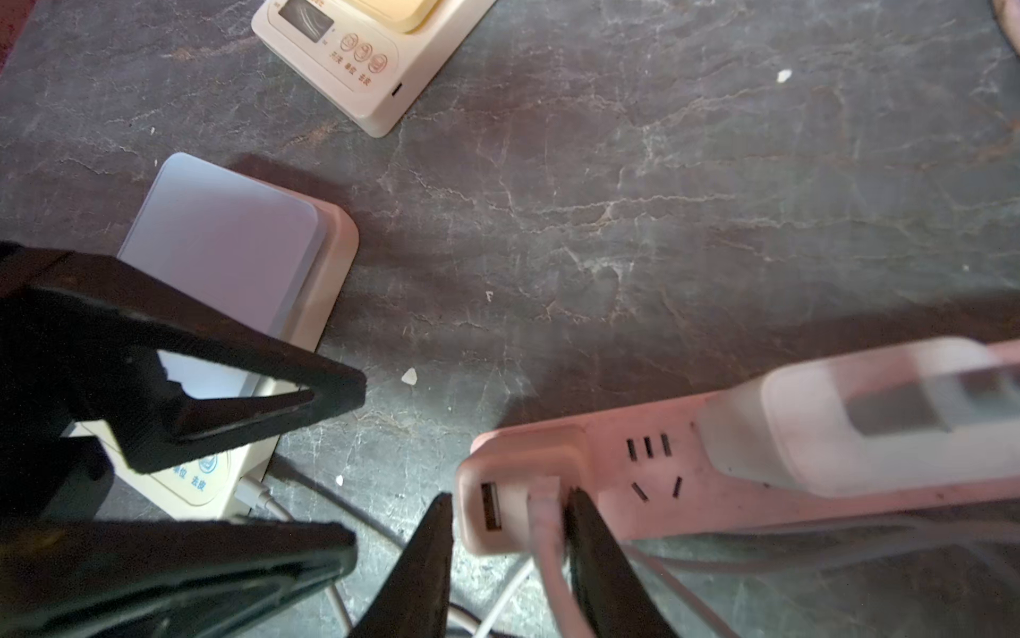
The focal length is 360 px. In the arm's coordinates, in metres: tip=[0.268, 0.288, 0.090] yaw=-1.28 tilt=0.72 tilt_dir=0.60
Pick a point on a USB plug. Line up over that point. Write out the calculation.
USB plug: at (543, 498)
Going straight down, the gripper lands at: (511, 509)
Gap right in the picture: about 0.011 m
Gap up in the picture: about 0.007 m
Picture right, in the arm's axes = (cos(yaw), sin(yaw)) = (cos(-1.28), sin(-1.28)) = (0.287, -0.958)
Picture up, in the arm's axes = (-sin(yaw), cos(yaw)) = (0.958, 0.287)
Move = gap right * picture right + gap up * picture up = 0.011 * (0.287, -0.958) + 0.007 * (0.958, 0.287) = (0.010, -0.009) m
Goal = tip + move = (0.268, 0.288) + (0.010, -0.009) = (0.278, 0.279) m
Distance to move = sqrt(0.010^2 + (-0.009)^2) = 0.013 m
Lined up already (within 0.02 m)? 0.013 < 0.02, so yes
